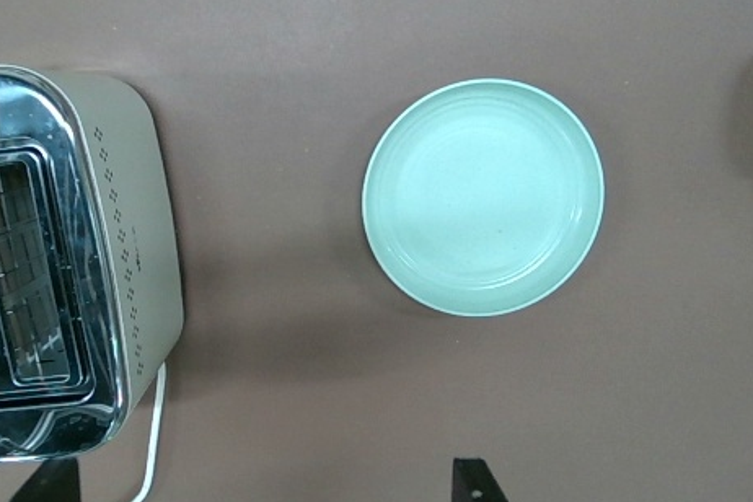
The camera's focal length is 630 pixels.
the pale green plate width across: 20 cm
the pale green plate depth: 54 cm
the toaster depth (from camera): 38 cm
range the toaster at (4, 191) to the pale green plate at (483, 196): 37 cm
